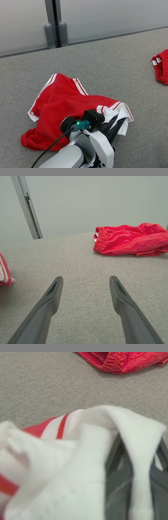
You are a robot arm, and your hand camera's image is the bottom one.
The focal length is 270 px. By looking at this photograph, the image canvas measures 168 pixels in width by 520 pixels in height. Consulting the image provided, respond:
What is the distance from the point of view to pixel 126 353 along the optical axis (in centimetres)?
34.1

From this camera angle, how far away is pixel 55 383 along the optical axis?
317mm

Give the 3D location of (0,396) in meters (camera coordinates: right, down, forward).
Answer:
(-0.082, -0.041, 0.286)

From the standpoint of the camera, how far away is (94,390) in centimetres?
31.9

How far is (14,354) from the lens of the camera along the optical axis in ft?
1.16

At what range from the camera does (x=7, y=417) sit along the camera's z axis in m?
0.27

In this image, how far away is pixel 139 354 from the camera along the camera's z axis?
1.208 ft

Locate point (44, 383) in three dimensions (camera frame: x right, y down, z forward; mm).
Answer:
(-45, -60, 314)

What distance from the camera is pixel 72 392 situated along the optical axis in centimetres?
31.0

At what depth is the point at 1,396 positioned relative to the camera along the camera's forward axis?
28.6cm

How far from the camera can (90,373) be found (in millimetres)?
345
